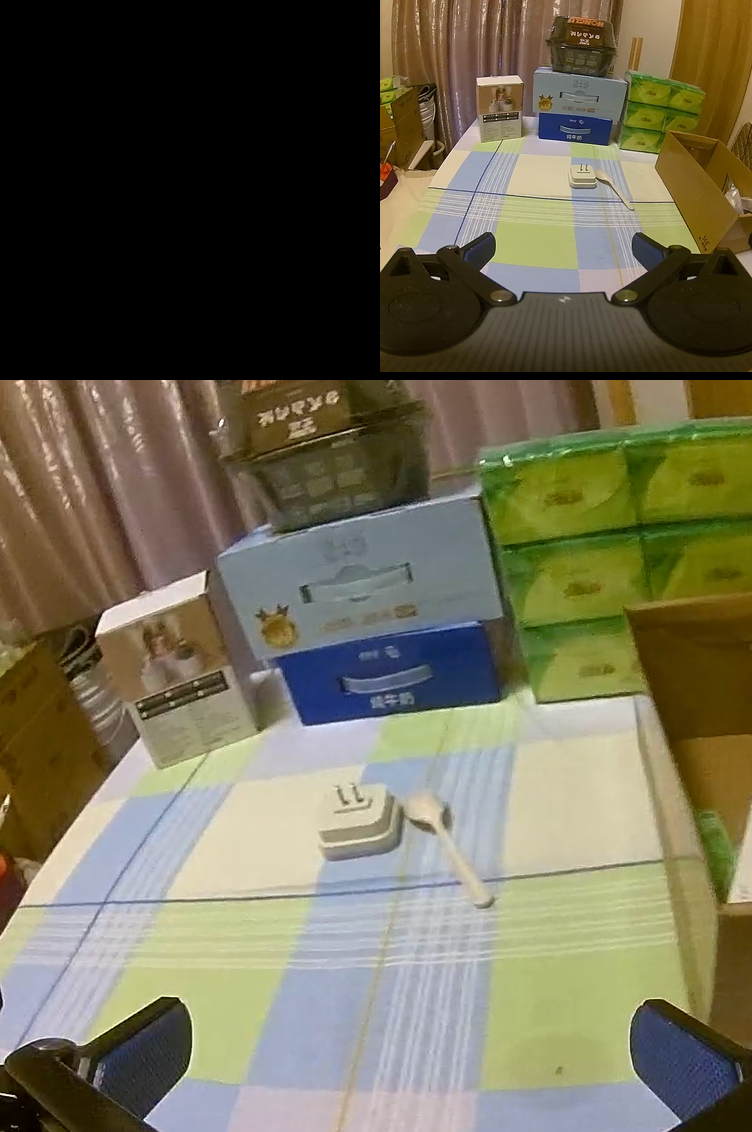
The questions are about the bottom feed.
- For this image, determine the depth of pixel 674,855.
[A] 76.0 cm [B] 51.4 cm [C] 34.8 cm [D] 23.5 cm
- C
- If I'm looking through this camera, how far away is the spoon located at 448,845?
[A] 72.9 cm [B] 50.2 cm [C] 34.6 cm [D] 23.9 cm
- B
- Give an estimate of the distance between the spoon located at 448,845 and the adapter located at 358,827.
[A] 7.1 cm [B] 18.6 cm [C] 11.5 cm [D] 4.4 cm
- A
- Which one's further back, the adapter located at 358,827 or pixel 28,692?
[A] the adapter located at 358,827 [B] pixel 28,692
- B
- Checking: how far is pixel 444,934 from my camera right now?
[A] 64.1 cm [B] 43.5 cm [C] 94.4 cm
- B
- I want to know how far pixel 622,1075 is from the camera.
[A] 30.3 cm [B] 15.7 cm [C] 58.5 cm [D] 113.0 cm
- A
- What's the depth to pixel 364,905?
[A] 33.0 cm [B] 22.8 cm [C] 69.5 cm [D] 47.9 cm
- D
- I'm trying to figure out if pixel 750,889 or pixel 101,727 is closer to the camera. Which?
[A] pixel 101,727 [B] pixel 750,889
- B
